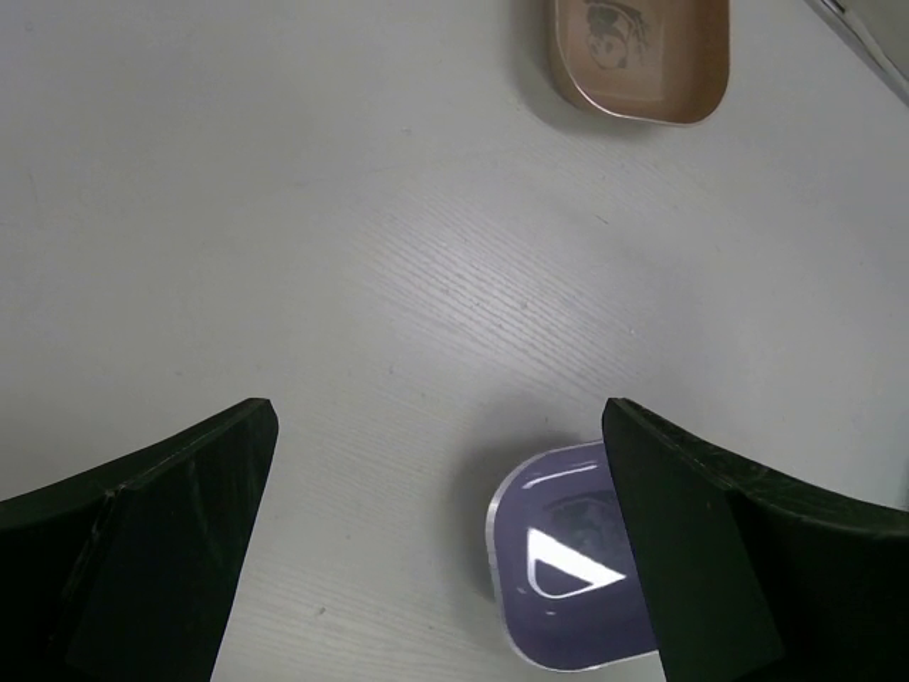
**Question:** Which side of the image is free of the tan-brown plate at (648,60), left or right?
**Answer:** Left

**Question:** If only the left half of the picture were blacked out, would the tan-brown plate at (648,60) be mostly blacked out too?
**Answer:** No

